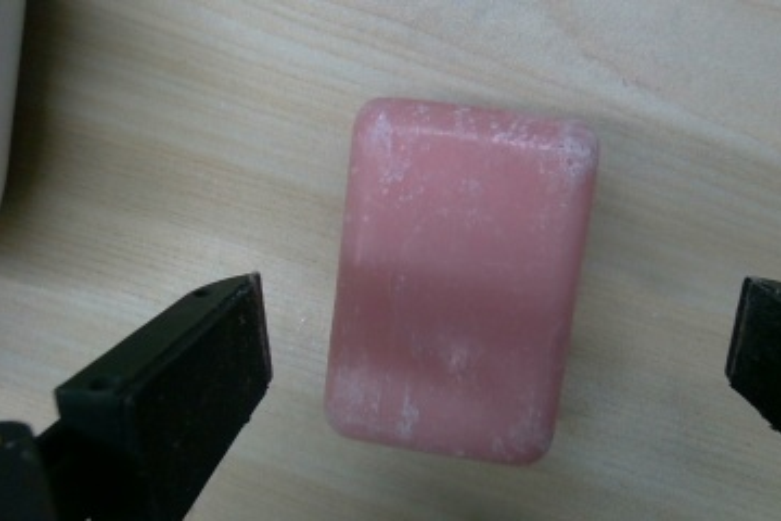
(1) how long the pink soap bar at [474, 179] in real life
1: 0.074 m
2: 0.029 m
3: 0.118 m
4: 0.046 m
Solution: 1
(2) Let's figure out how wide the pink soap bar at [474, 179] is.
1: 0.221 m
2: 0.024 m
3: 0.105 m
4: 0.050 m
Solution: 4
(3) Estimate the distance from the camera to the pink soap bar at [474, 179].
1: 0.097 m
2: 0.034 m
3: 0.058 m
Solution: 1
